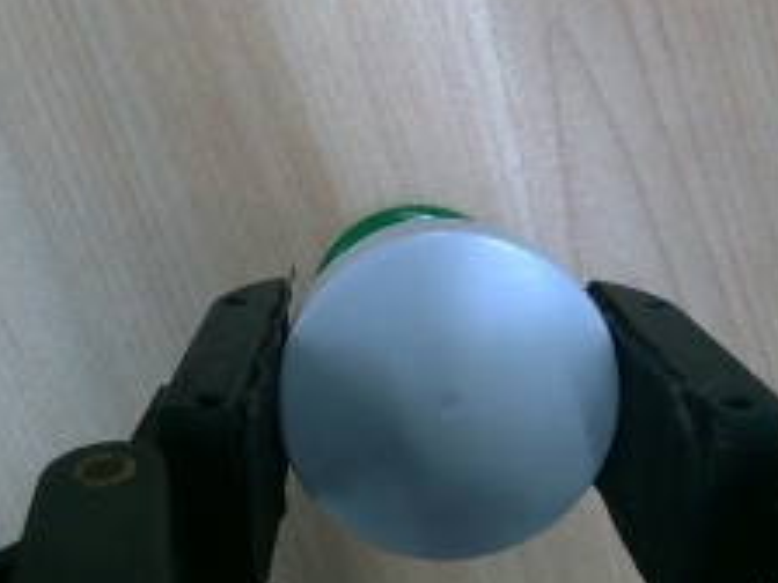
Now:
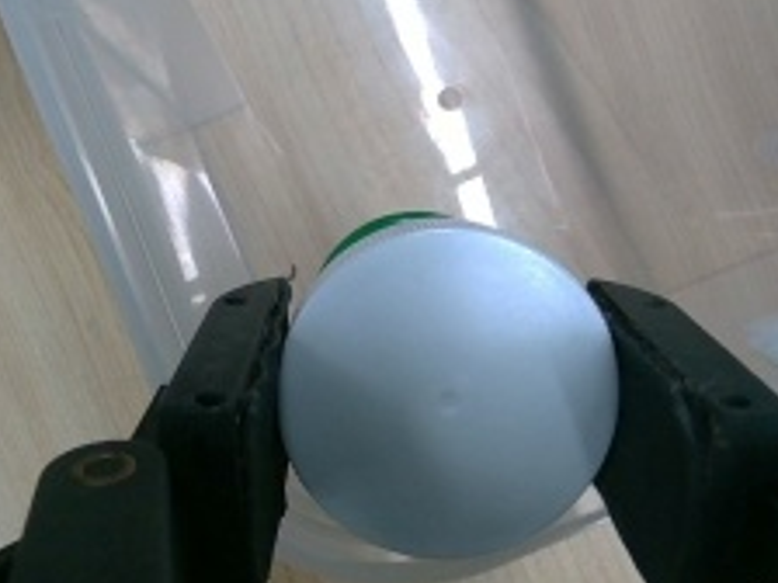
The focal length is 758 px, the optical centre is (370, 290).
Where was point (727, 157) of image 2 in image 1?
out of view
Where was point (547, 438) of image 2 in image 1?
moved
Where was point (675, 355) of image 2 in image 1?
on the gripper
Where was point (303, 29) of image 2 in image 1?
out of view
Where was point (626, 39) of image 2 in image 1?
out of view
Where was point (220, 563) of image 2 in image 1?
on the gripper
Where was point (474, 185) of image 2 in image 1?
out of view
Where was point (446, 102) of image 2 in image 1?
out of view
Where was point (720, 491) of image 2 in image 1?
on the gripper
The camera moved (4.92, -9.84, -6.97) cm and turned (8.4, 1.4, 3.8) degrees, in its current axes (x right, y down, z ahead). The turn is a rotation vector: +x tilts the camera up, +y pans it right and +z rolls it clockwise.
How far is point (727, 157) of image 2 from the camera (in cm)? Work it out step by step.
Match in image 1: out of view, so can't triangulate
Depth ≈ 20.8 cm
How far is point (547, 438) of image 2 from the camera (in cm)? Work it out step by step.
Match in image 1: it moved, so can't triangulate
Depth ≈ 8.2 cm
